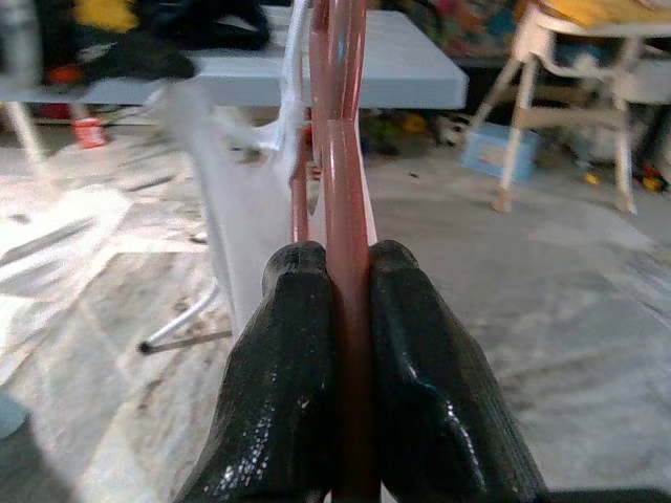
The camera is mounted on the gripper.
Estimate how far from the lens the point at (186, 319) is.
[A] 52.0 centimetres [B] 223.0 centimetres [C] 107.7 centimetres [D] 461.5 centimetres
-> [C]
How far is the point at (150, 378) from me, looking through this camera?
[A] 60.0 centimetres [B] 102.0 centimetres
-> [B]
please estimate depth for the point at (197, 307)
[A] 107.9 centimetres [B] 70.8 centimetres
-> [A]
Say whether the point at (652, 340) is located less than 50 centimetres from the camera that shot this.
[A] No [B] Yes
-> [A]
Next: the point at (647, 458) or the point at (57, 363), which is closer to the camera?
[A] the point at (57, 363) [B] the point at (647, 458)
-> [B]
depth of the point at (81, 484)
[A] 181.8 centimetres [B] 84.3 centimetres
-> [B]
